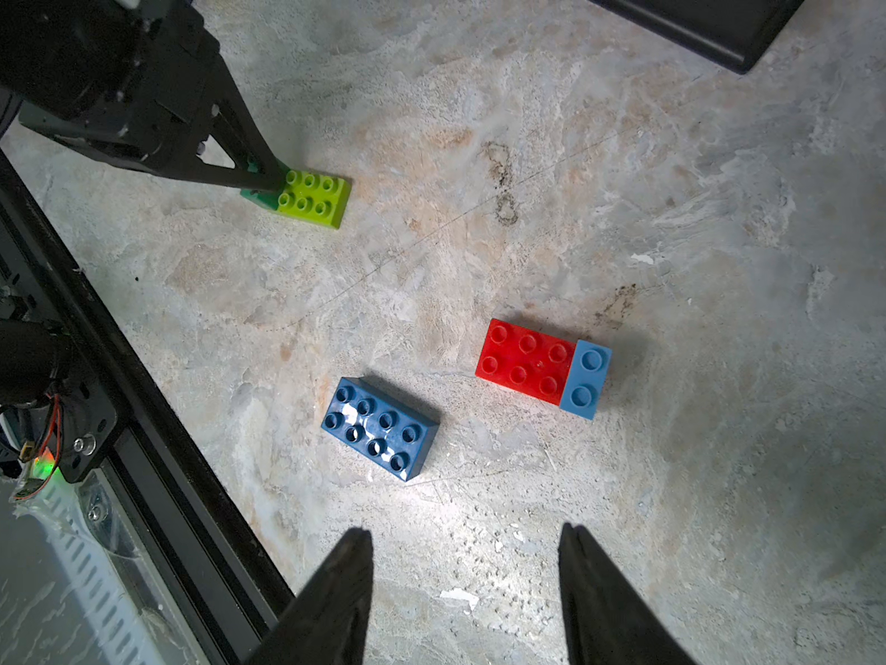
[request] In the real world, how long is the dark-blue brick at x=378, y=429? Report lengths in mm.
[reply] Approximately 64 mm.
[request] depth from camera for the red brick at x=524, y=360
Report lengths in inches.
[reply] Approximately 7.8 in.
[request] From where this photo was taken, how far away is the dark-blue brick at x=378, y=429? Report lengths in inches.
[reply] Approximately 8.4 in.
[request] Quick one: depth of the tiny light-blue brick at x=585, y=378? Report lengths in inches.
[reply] Approximately 6.7 in.
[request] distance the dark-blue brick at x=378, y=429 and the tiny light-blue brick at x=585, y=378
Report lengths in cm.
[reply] Approximately 11.6 cm.
